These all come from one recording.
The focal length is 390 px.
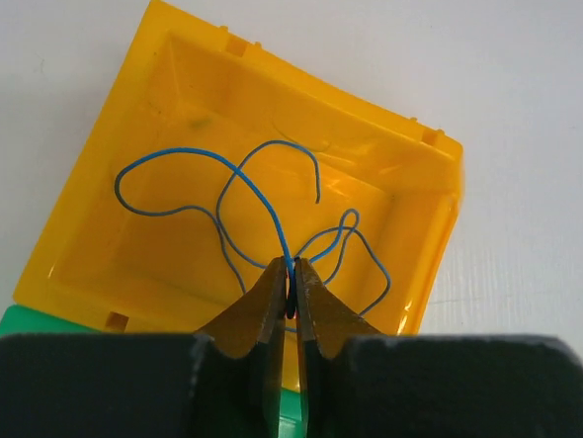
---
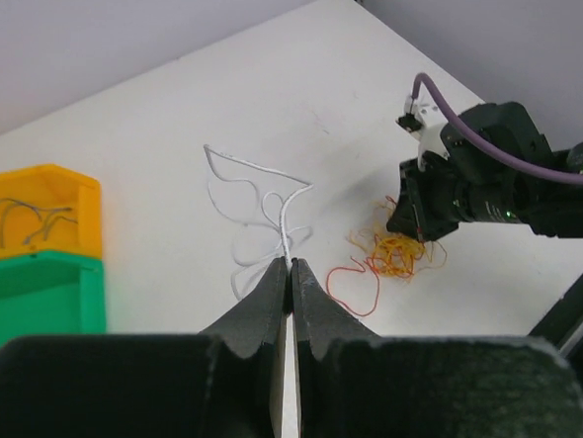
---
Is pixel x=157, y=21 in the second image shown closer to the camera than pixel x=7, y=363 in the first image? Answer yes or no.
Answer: No
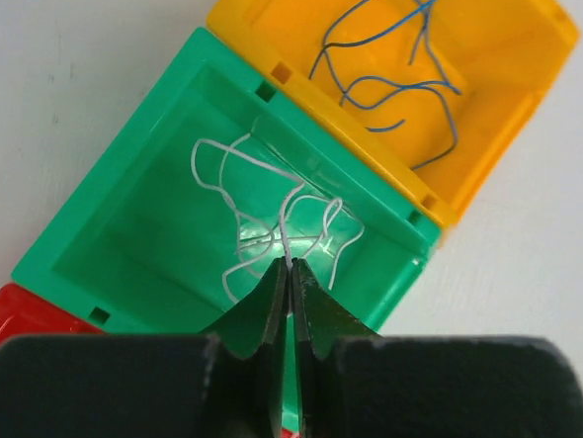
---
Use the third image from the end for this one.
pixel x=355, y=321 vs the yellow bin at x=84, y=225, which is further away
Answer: The yellow bin at x=84, y=225
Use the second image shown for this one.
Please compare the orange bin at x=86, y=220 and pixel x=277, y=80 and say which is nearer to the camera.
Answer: The orange bin at x=86, y=220
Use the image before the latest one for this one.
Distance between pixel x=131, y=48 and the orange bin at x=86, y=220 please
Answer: 31 centimeters
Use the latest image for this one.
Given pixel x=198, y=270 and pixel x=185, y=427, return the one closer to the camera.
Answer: Pixel x=185, y=427
